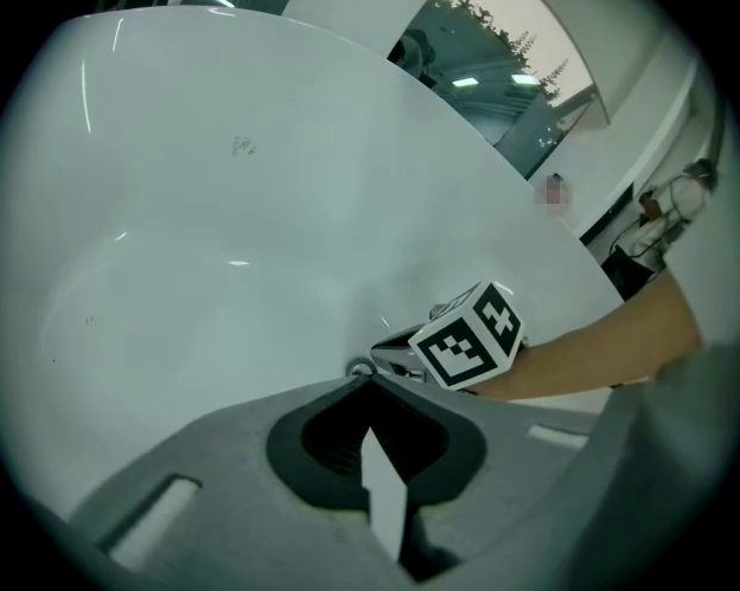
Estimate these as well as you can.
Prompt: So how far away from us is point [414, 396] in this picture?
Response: Approx. 7.4 cm.

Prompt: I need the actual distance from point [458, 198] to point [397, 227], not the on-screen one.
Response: Approx. 12.5 cm.

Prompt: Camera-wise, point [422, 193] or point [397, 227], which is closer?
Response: Point [422, 193].

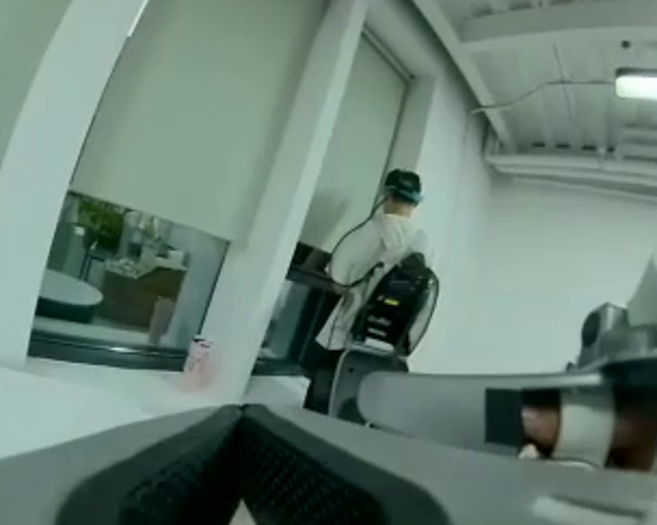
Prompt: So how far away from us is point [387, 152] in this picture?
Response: Approx. 203.3 cm.

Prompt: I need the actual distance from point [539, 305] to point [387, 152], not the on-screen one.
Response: Approx. 192.6 cm.

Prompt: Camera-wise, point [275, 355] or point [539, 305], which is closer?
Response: Point [275, 355].

